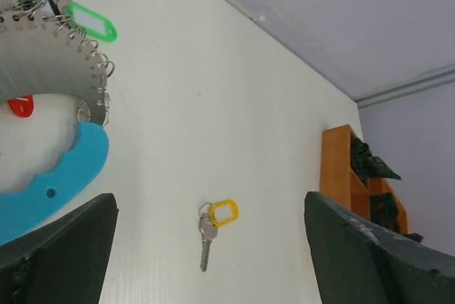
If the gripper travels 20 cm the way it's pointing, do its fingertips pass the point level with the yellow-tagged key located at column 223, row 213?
yes
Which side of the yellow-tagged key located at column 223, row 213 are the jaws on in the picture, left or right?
left
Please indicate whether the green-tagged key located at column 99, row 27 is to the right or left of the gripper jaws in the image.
left
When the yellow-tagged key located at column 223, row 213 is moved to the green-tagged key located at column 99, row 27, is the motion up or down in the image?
up
